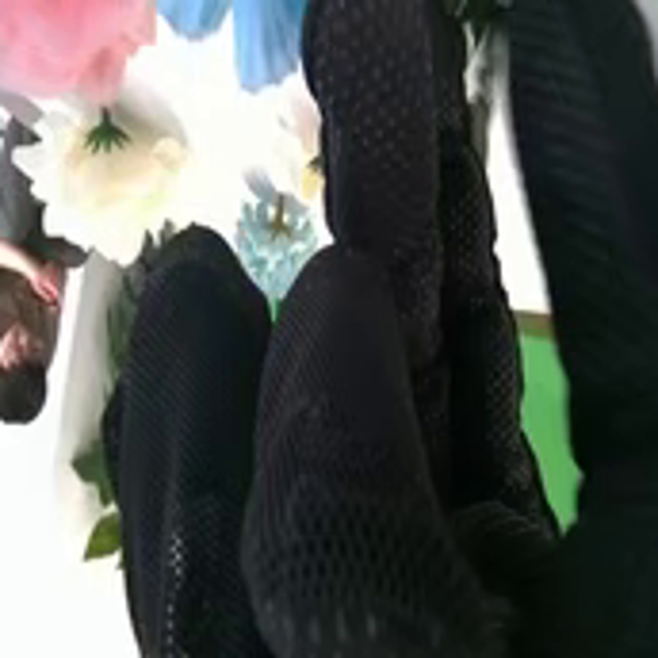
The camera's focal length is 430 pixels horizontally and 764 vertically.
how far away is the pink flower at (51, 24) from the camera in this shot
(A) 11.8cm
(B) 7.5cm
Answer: (A)
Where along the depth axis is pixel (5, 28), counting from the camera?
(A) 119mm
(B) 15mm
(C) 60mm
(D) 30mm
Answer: (A)
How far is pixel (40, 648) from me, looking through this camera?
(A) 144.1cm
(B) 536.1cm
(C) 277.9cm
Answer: (C)
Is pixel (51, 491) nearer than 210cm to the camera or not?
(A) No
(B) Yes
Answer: (A)
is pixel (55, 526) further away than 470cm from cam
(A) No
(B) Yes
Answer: (A)
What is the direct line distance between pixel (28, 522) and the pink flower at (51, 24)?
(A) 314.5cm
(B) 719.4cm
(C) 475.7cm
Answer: (A)
